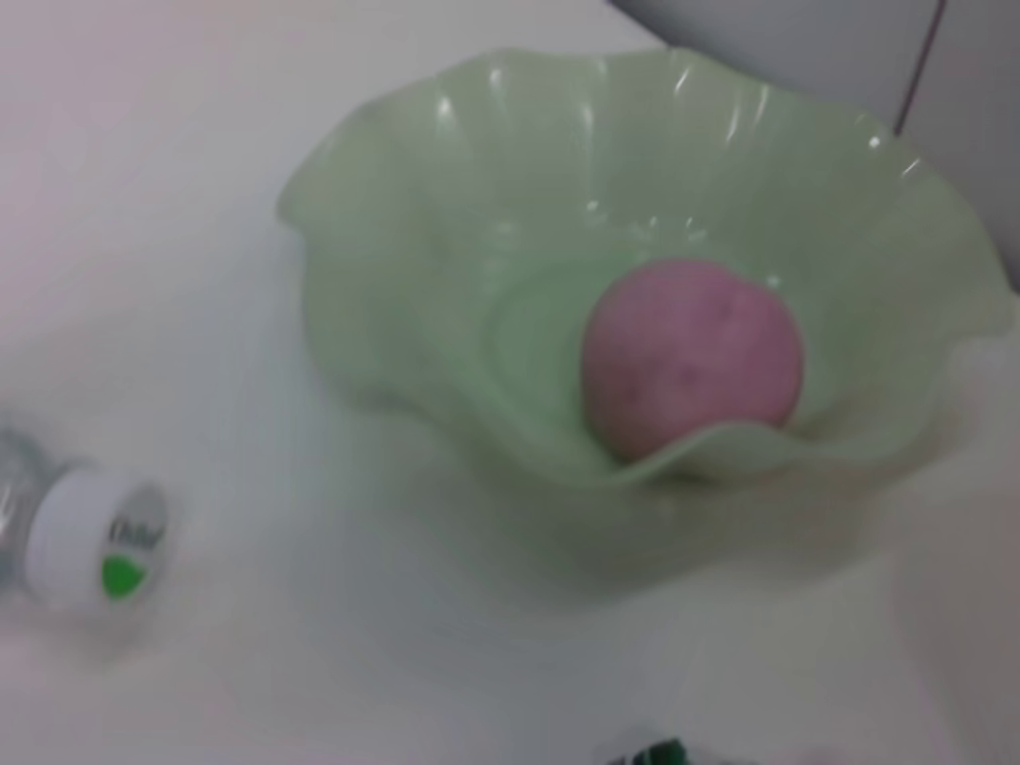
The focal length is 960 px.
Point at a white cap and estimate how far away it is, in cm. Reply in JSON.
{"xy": [98, 534], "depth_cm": 21.6}
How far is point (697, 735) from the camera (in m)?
0.23
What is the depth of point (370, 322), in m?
0.27
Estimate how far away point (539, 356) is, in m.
0.32
